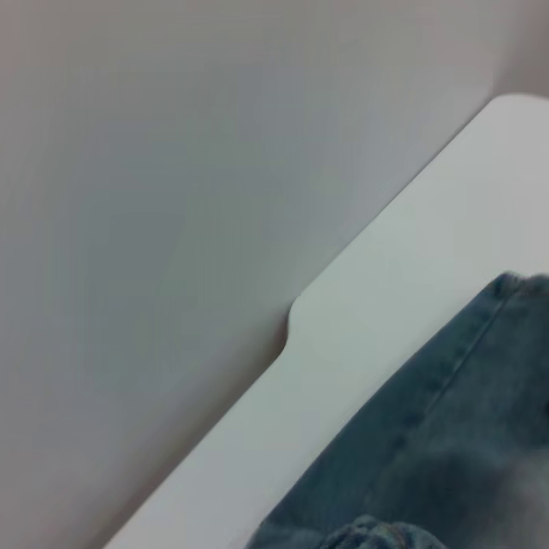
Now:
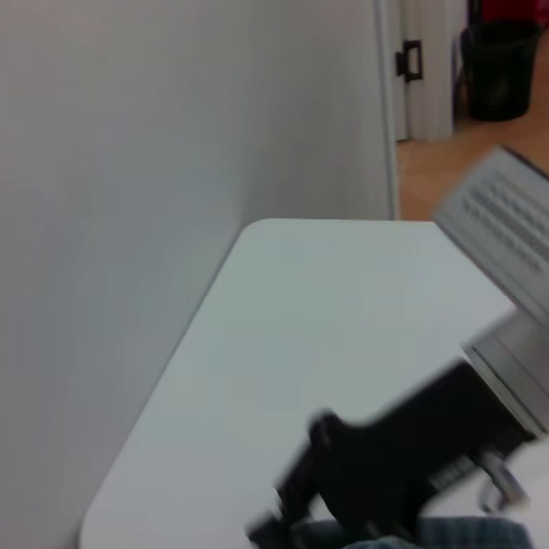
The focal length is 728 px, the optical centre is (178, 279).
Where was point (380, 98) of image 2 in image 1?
out of view
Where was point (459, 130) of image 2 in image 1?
out of view
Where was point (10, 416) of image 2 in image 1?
[274, 195]
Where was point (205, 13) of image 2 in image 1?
out of view
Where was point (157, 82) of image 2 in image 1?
out of view
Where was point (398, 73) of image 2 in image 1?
out of view
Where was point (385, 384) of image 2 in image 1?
out of view
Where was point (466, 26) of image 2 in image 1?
out of view
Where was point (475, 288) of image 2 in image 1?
out of view
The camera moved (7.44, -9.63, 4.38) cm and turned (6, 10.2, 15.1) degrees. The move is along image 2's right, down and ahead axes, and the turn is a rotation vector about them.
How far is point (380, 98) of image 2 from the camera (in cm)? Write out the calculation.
Match in image 1: out of view, so can't triangulate
Depth by eye: about 146.1 cm
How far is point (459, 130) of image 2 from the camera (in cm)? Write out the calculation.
Match in image 1: out of view, so can't triangulate
Depth by eye: about 265.0 cm
